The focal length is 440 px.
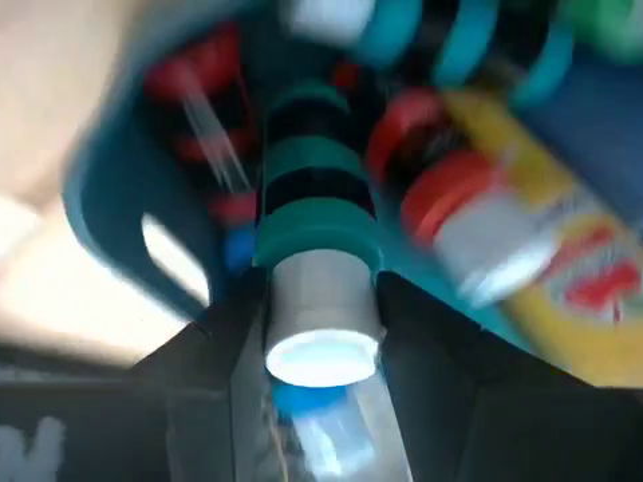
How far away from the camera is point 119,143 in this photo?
0.119 meters

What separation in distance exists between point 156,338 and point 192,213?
0.619 ft

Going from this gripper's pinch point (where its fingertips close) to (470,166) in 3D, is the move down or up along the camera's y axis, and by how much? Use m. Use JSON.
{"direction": "up", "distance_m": 0.041}

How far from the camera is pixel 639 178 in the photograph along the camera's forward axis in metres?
0.133

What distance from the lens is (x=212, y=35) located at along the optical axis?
12.2 centimetres

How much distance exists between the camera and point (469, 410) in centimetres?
6.5

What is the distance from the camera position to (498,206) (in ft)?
0.405

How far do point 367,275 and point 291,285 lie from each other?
1.7 cm

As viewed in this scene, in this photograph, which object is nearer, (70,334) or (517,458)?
(517,458)

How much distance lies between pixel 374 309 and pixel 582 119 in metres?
0.101

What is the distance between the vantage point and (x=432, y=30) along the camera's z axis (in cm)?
12.8

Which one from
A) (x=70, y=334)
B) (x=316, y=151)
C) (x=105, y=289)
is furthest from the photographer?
(x=70, y=334)

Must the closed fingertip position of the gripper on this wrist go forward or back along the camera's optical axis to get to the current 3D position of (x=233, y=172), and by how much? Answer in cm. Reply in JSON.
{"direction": "forward", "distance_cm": 3.4}

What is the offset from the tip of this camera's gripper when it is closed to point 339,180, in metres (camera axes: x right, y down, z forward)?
(0.002, -0.035, 0.001)

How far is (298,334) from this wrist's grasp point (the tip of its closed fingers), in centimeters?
2.6

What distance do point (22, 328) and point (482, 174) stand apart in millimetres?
268

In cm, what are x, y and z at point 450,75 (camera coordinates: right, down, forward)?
(4.0, -5.1, 13.8)

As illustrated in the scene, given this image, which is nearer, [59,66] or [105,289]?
[59,66]

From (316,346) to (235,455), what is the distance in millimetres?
26

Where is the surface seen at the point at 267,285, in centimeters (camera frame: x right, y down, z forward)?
(-1.2, 1.0, 9.8)

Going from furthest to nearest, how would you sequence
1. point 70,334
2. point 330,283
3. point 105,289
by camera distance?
point 70,334
point 105,289
point 330,283

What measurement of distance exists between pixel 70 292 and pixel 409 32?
8.66 inches

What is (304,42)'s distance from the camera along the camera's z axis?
5.84 inches

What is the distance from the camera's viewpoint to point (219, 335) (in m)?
0.072

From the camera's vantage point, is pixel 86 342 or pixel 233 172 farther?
pixel 86 342

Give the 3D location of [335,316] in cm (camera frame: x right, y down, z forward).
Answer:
(0.3, 1.5, 8.6)

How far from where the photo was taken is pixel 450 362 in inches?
2.76
